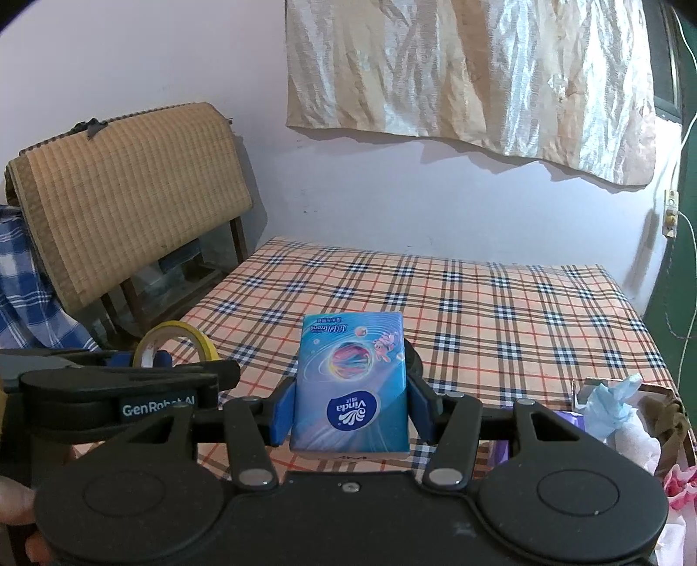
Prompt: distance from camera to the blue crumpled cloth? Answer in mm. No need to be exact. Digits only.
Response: 257

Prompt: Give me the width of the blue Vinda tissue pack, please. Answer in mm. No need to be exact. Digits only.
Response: 44

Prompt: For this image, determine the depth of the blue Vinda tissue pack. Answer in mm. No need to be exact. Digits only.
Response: 125

